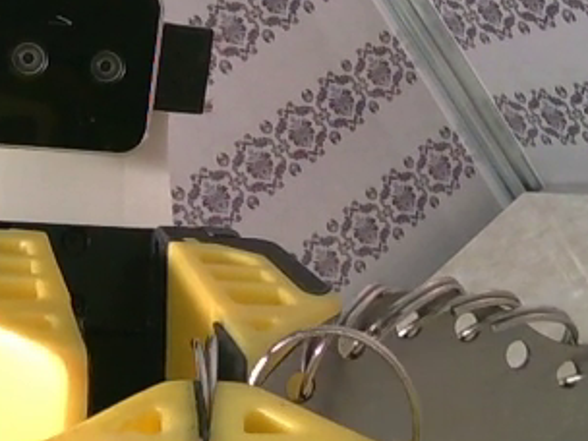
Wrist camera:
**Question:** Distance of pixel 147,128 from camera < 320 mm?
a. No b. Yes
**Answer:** b

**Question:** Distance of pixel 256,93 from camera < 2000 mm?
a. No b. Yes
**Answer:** b

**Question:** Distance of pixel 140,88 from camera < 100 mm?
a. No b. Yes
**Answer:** a

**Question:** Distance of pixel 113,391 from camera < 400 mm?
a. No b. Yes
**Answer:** b

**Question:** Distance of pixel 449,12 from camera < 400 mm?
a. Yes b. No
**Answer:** b

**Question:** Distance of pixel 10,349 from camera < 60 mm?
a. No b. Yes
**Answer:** a

